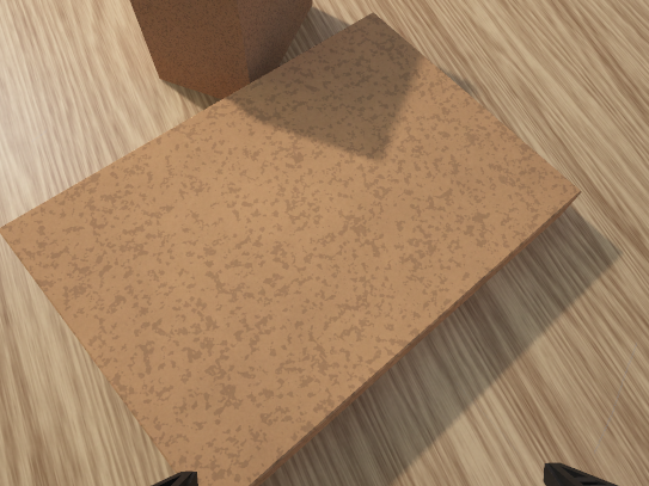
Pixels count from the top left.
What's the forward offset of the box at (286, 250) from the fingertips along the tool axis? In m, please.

0.093

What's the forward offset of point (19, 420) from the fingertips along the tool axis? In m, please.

0.069

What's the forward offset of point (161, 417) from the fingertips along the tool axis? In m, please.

0.051

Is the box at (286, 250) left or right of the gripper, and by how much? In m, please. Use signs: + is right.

-0.035

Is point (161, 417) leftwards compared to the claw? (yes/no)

yes

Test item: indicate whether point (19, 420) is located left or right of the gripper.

left

